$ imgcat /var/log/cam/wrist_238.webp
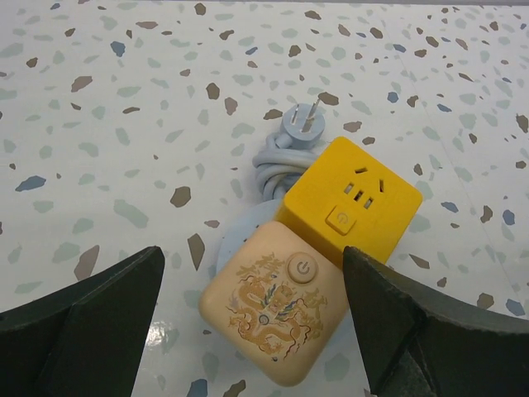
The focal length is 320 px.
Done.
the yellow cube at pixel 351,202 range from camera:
16.5 centimetres.
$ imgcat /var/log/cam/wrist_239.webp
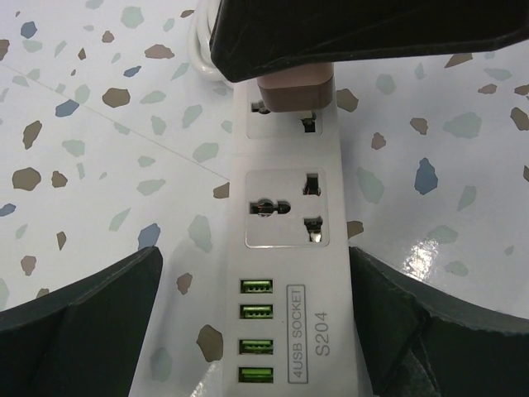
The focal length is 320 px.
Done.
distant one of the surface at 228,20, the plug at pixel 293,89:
The plug at pixel 293,89.
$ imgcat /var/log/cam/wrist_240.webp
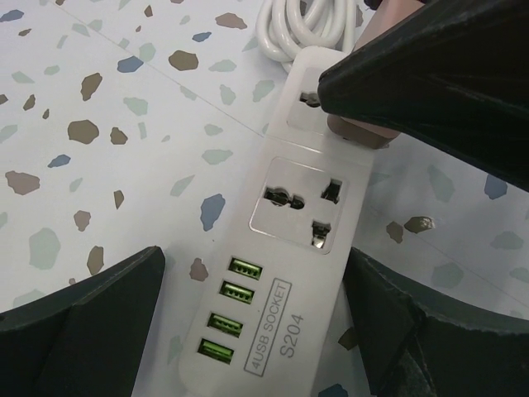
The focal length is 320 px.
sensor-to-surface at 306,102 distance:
14.6 centimetres.
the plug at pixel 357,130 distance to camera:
12.9 centimetres.
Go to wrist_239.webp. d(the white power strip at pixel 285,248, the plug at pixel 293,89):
5.9 centimetres.
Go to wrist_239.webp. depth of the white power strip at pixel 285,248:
12.6 centimetres.
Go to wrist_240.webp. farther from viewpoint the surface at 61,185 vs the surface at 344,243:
The surface at 61,185.
